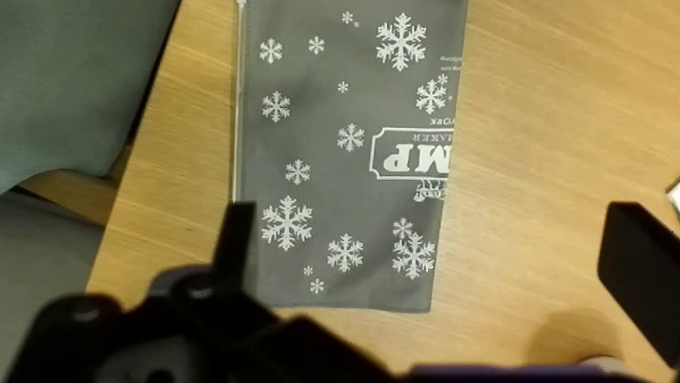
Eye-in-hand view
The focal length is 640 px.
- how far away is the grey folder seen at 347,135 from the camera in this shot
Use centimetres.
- The grey folder seen at 347,135 sits about 51.0 centimetres away.
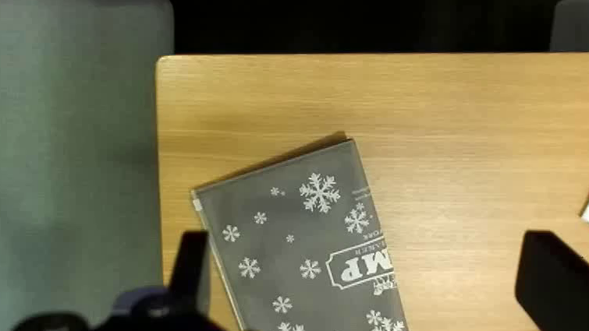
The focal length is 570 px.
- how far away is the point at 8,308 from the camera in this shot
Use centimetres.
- The point at 8,308 sits about 86.7 centimetres away.
